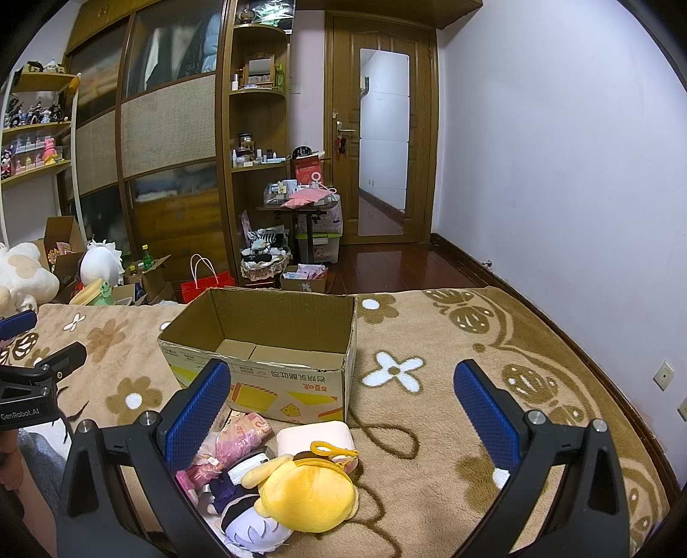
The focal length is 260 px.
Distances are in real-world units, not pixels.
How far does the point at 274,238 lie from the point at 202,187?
1.740 feet

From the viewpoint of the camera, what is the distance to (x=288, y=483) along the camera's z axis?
0.168m

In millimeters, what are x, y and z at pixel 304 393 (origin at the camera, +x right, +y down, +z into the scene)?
(-41, 116, 265)

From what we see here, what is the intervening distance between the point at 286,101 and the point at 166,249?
116.5 centimetres

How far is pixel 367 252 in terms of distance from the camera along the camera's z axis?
2.079 meters

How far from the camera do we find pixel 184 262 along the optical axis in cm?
144.0

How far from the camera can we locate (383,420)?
299 mm

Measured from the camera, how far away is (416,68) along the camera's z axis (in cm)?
152.0

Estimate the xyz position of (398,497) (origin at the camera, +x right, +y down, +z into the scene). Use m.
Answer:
(0.059, 0.225, 0.209)

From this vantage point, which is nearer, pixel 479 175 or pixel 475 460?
pixel 475 460

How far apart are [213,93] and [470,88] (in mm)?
1662

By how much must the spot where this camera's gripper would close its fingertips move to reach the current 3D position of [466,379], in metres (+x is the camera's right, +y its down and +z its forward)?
(0.047, 0.001, -0.037)

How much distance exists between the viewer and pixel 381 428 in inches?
11.37

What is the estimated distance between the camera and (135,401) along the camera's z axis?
0.294m

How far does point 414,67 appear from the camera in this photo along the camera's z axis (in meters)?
1.517

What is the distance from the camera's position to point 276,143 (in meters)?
1.402

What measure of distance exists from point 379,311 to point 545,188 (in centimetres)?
118.8

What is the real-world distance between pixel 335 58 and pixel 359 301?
75.52 inches

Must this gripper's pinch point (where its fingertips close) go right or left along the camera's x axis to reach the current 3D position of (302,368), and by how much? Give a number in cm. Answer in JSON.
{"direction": "left", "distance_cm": 4.0}

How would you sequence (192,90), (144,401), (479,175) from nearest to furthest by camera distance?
(144,401)
(192,90)
(479,175)

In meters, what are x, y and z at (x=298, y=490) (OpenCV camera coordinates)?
(-0.036, 0.168, 0.166)

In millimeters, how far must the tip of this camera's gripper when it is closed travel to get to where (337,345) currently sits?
281

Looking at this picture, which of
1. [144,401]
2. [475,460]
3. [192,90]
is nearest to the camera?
[475,460]

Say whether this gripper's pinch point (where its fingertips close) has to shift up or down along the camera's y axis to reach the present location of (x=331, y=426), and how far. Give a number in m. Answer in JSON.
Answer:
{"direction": "down", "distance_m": 0.113}

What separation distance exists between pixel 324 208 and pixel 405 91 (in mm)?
1344

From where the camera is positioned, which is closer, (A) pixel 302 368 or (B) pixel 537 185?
(A) pixel 302 368

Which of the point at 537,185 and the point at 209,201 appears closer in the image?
the point at 537,185
